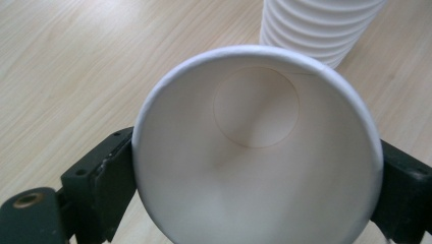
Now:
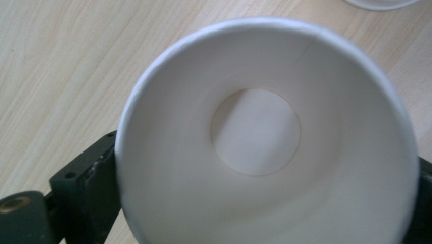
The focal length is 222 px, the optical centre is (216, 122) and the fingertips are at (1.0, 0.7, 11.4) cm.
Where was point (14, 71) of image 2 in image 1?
[37, 106]
